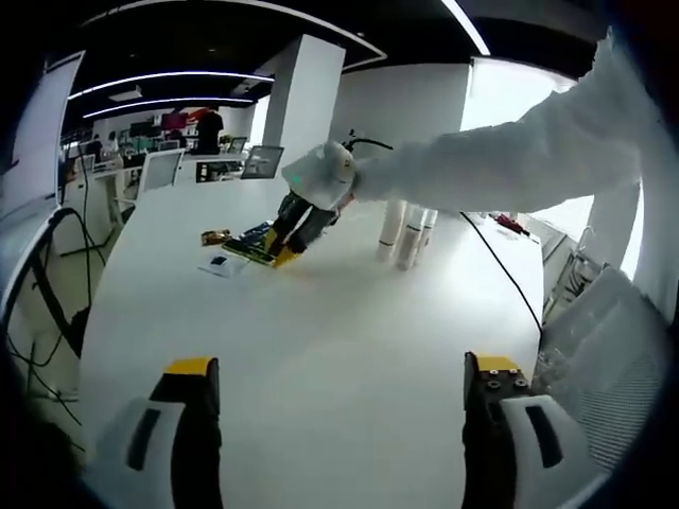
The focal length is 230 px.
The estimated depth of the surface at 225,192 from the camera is 714 mm.
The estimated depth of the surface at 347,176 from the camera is 250 mm.
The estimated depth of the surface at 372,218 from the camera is 674 mm.
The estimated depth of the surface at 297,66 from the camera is 2047 mm.
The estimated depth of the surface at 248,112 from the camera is 4910 mm.
